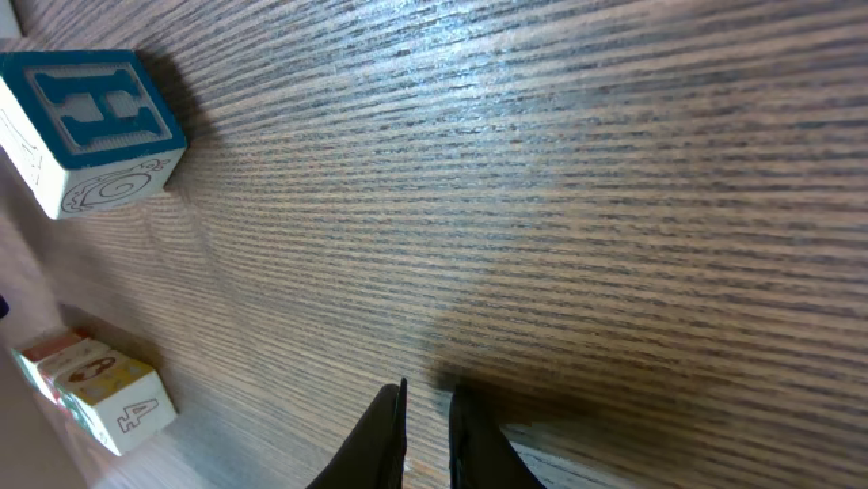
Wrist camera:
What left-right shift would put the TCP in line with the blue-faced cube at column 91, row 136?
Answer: left by 8.0 centimeters
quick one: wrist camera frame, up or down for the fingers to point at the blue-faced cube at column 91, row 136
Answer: up
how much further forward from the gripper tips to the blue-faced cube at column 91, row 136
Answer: 3.1 centimeters
